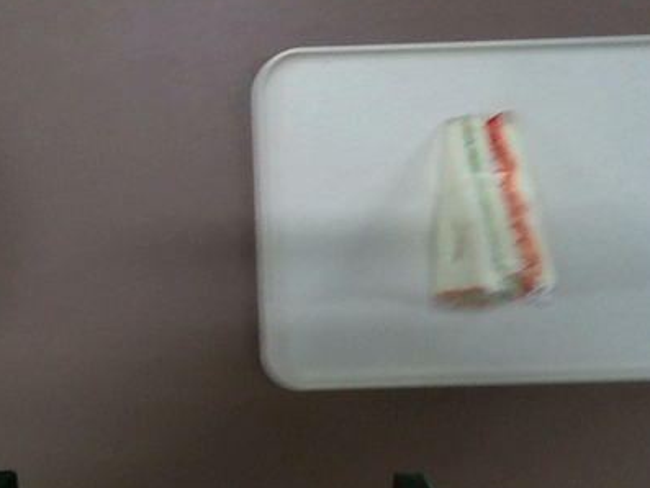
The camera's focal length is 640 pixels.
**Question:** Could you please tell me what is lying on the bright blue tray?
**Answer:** The tray is white, not blue; a sandwich is on it.

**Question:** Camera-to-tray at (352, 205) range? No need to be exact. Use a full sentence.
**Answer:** The camera is separated from the tray at (352, 205) by 491 mm.

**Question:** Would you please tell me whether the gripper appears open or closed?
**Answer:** It appears open.

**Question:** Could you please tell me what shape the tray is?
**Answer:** The tray looks rectangular with rounded corners.

